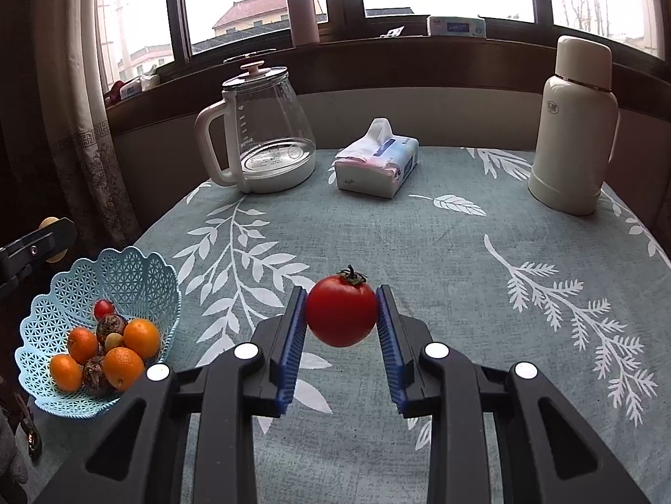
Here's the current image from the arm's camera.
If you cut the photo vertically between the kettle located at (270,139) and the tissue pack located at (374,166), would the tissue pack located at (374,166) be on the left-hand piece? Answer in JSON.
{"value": "no"}
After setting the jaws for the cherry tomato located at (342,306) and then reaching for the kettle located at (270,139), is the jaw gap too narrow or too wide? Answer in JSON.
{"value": "too narrow"}
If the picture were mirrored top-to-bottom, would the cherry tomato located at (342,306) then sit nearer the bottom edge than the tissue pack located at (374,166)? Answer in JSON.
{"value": "no"}
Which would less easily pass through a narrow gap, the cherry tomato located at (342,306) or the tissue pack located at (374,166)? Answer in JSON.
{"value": "the tissue pack"}
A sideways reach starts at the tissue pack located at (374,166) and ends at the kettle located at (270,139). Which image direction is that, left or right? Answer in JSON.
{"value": "left"}
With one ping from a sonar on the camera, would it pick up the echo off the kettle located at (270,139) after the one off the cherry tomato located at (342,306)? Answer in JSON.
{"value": "yes"}
